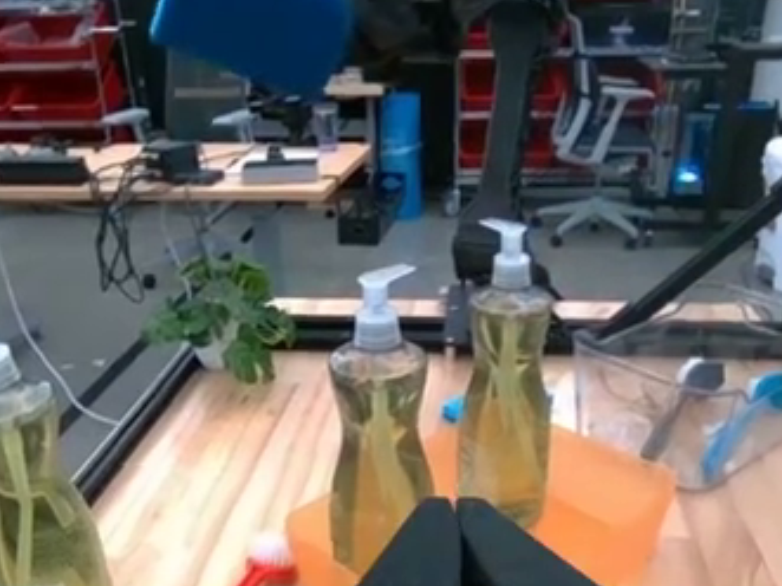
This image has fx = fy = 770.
Q1. If a scanner swept across the photo starting from its left edge, which would it reach first, the pump bottle at pixel (48,573) or the blue sponge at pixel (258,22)?
Options: the pump bottle | the blue sponge
A1. the pump bottle

Q2. Assuming the lens faces north, is the pump bottle at pixel (48,573) east or west of the blue sponge?
Options: east | west
A2. west

Q3. Trimming the picture strip by strip from its bottom, does the blue sponge survive longer than the pump bottle at pixel (48,573)?
Options: yes | no
A3. yes

